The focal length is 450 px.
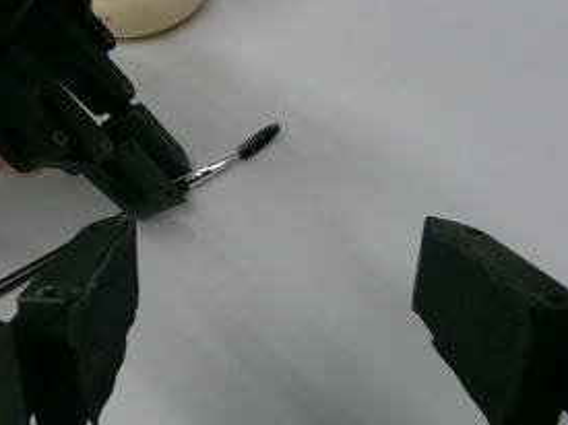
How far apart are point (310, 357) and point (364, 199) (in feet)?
0.249

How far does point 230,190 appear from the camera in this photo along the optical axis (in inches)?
8.19

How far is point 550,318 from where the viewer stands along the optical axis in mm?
72

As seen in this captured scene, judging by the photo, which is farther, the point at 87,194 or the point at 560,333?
the point at 87,194

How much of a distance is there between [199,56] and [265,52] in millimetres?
40

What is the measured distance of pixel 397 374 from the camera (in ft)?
0.523

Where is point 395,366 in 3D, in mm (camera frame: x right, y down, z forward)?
(38, 54, 161)

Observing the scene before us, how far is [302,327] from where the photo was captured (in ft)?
0.557

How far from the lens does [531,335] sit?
0.238ft

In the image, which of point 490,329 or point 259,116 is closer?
point 490,329

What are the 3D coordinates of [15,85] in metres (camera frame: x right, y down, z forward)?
(-0.080, -0.038, 0.125)

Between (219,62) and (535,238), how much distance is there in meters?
0.186

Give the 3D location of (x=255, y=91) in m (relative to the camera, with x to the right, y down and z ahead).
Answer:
(-0.017, -0.067, 0.249)

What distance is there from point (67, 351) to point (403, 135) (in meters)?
0.195

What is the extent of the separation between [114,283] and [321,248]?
0.119 meters

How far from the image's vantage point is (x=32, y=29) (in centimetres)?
15.8

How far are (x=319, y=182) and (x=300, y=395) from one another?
0.310 feet

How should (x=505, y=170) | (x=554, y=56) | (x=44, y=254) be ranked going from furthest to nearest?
(x=554, y=56) → (x=505, y=170) → (x=44, y=254)

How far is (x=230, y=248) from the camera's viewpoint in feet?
0.622

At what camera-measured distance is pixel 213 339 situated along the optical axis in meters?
0.167

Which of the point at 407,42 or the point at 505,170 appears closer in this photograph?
the point at 505,170

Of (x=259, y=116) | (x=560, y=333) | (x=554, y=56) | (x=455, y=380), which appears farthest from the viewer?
(x=554, y=56)

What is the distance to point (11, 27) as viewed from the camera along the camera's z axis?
13.2 cm
